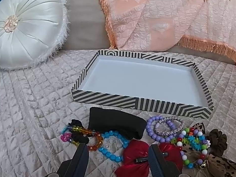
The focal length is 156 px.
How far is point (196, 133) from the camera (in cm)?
25.6
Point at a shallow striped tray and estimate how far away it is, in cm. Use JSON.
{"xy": [140, 103], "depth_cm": 32.9}
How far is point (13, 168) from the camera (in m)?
0.236
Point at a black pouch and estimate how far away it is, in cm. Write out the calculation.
Pixel: (117, 123)
Edge pixels: (89, 116), (144, 129)
Span in pixels = √((144 − 89)² + (129 − 116)²) = 57 px
True span ≈ 10.4 cm
Distance from the camera = focal length × true span ÷ span in pixels = 156 × 10.4 ÷ 57 = 28.5 cm
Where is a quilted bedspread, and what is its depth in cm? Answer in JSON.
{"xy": [14, 123], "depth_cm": 31.2}
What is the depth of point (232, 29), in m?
0.472
